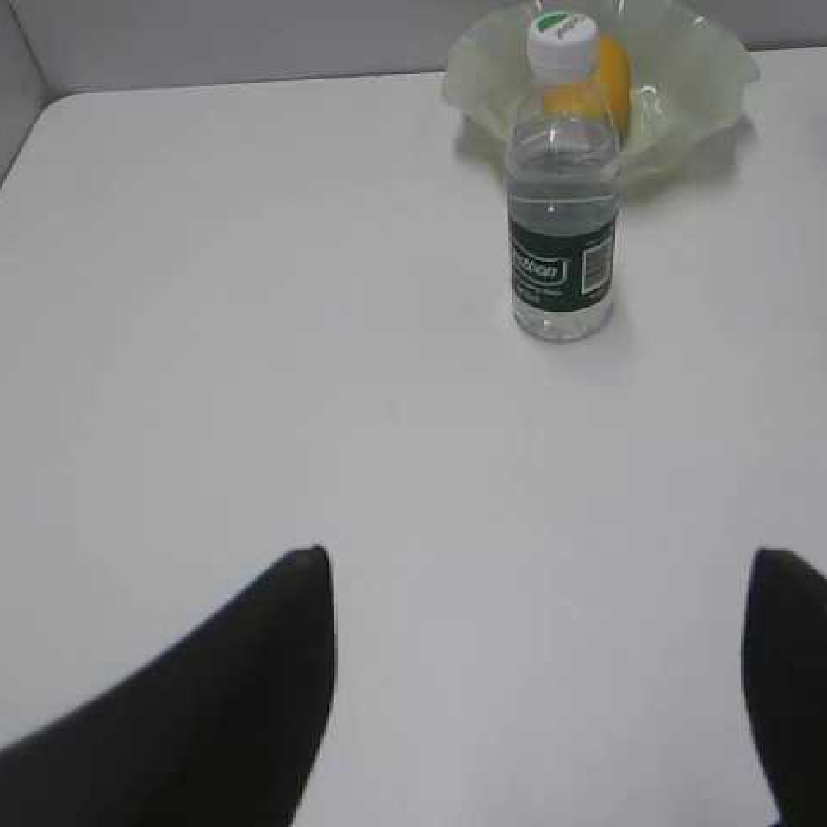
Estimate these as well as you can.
The bottle is located 321 millimetres from the end effector's fingertips.
